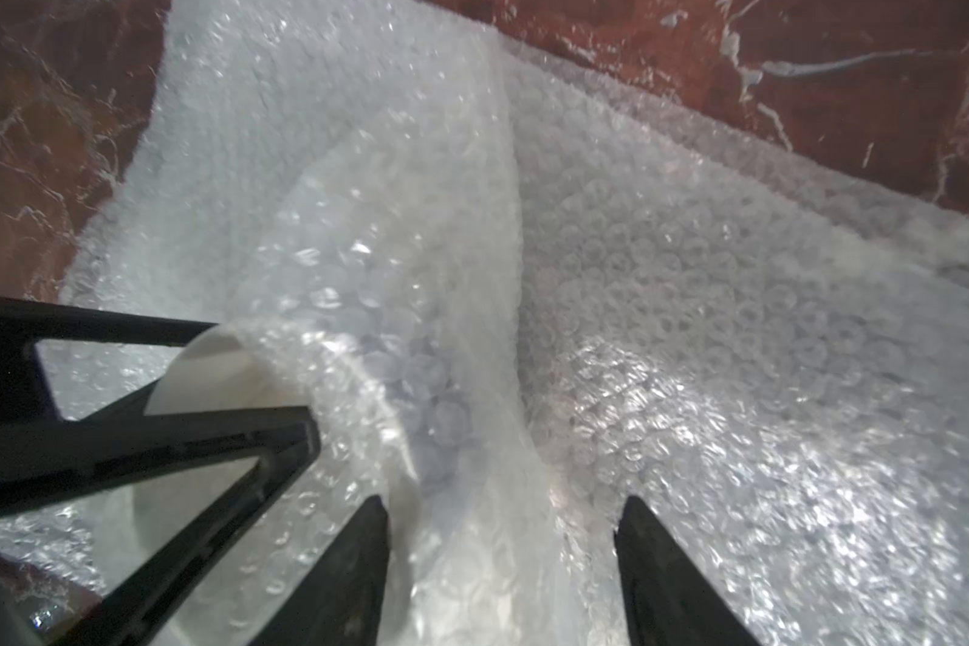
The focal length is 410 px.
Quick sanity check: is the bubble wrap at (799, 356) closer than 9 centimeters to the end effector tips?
no
